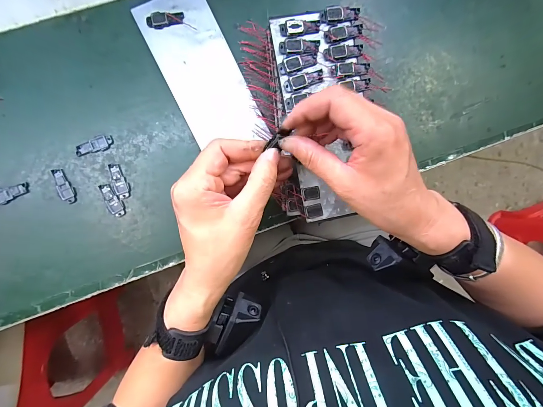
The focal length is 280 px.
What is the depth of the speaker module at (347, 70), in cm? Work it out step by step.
Edges: (330, 71), (369, 67)
Physical span ≈ 4.0 cm
Span in pixels = √((369 - 330)² + (71 - 67)²) = 39 px
Depth = focal length × physical span / span in pixels = 280 × 4.0 / 39 = 28.7 cm
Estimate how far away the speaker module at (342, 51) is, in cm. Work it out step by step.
Edges: (322, 54), (362, 50)
Physical span ≈ 3.9 cm
Span in pixels = √((362 - 322)² + (54 - 50)²) = 40 px
Depth = focal length × physical span / span in pixels = 280 × 3.9 / 40 = 27.3 cm
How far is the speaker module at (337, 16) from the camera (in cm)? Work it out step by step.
Edges: (320, 14), (359, 14)
Physical span ≈ 3.8 cm
Span in pixels = 359 - 320 = 39 px
Depth = focal length × physical span / span in pixels = 280 × 3.8 / 39 = 27.3 cm
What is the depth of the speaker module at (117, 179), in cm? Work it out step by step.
Edges: (111, 164), (126, 198)
Physical span ≈ 4.2 cm
Span in pixels = √((126 - 111)² + (198 - 164)²) = 37 px
Depth = focal length × physical span / span in pixels = 280 × 4.2 / 37 = 31.8 cm
